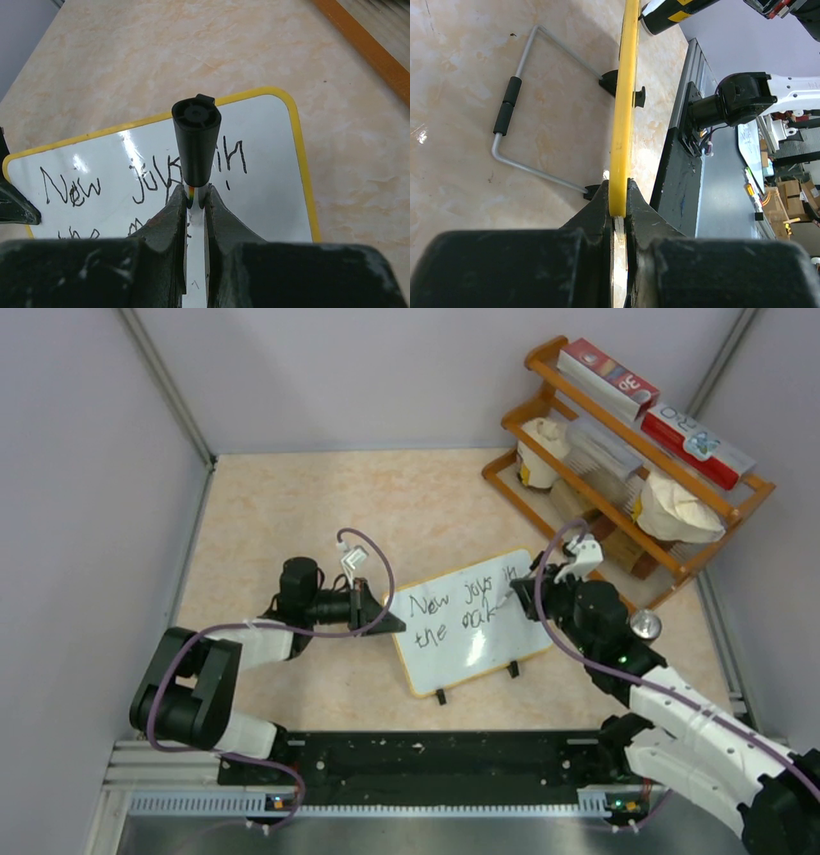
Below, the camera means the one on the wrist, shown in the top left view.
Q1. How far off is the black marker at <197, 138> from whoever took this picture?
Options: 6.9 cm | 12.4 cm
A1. 6.9 cm

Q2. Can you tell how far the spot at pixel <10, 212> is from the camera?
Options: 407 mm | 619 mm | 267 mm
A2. 267 mm

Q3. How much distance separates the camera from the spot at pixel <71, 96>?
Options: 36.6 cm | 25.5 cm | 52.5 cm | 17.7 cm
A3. 52.5 cm

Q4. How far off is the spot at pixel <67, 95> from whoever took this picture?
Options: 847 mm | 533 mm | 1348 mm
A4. 533 mm

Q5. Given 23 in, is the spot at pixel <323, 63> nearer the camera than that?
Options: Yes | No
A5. Yes

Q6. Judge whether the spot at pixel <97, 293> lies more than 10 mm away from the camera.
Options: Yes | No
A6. Yes

